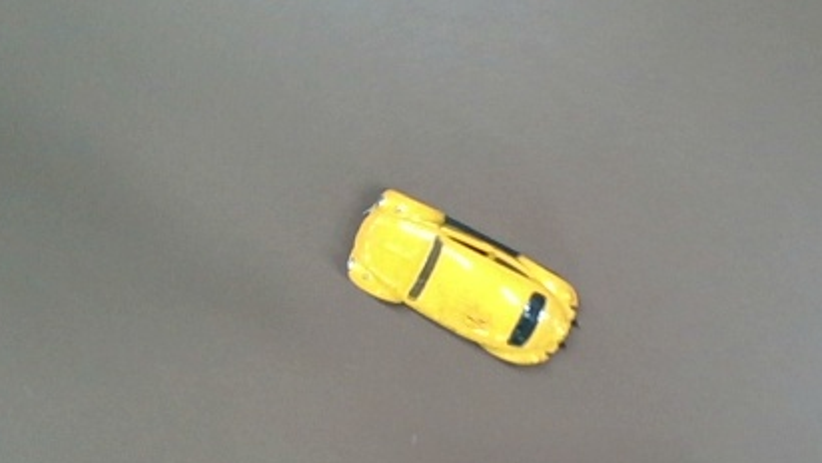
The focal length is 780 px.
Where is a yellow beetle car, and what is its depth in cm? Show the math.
Location: (415, 256)
Edge pixels: (359, 229), (566, 332)
Size in the image = √((566 - 359)² + (332 - 229)²) = 231 px
Actual size ≈ 10.2 cm
Depth = focal length × actual size / size in the image = 780 × 10.2 / 231 = 34.4 cm
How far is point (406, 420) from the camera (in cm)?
37.6
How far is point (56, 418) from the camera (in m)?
0.385
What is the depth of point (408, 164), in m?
0.355
